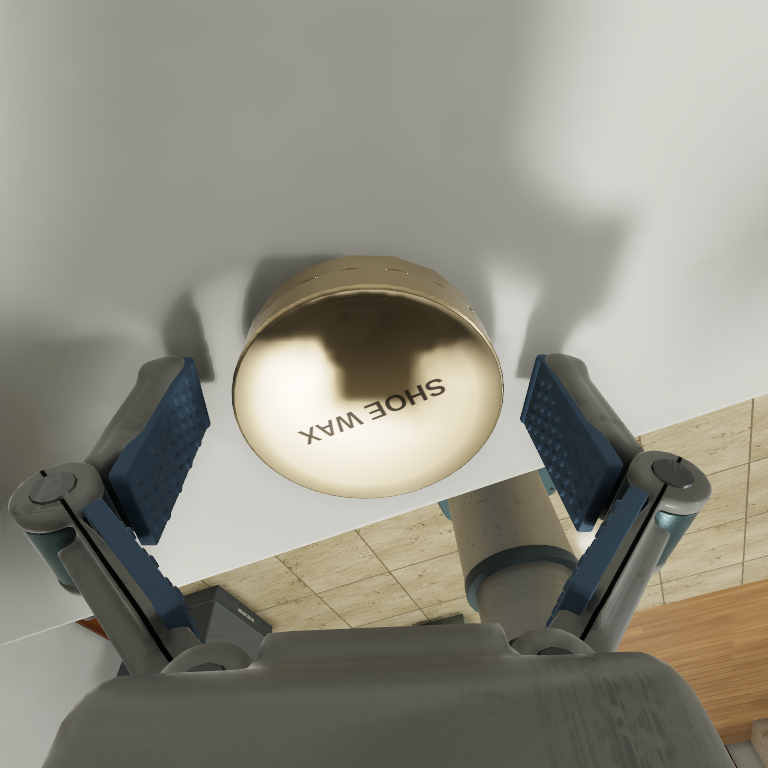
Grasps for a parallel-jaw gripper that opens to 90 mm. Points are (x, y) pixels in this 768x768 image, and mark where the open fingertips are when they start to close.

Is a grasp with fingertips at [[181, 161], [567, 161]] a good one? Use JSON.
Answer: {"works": false, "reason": "misses"}

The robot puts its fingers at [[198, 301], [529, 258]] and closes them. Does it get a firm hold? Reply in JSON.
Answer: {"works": false, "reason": "slips"}

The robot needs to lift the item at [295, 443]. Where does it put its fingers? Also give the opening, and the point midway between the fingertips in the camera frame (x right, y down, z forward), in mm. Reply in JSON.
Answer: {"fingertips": [[218, 380], [509, 369]], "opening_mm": 90, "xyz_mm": [-6, -3, 141]}

